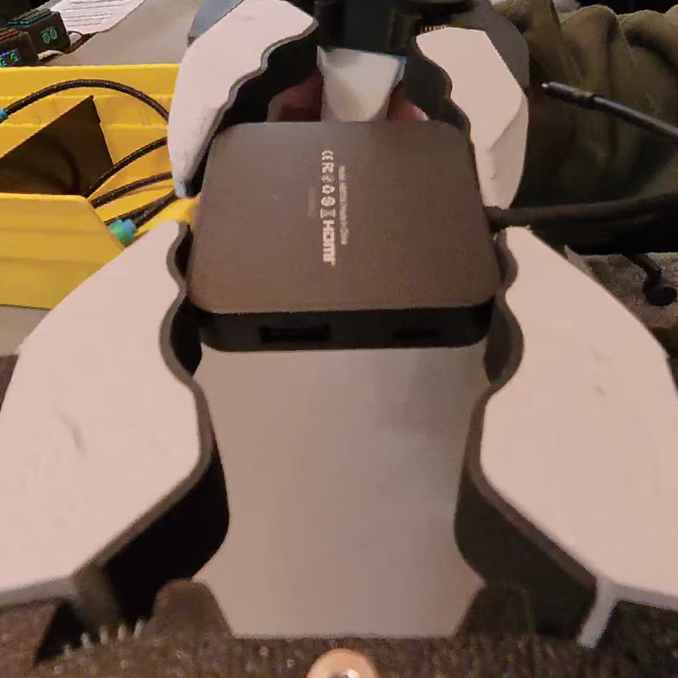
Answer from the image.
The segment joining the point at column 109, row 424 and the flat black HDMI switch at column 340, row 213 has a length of 64 mm.
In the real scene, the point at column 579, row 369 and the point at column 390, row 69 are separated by 164 mm, point to point.
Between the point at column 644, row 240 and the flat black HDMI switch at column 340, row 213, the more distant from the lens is the point at column 644, row 240.
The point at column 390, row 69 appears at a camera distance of 213 mm.
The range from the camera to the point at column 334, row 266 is 114 mm.
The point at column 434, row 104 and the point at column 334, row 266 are 94 mm apart.
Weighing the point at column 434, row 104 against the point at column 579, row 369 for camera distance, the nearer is the point at column 579, row 369.
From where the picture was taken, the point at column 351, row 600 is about 263 mm away.
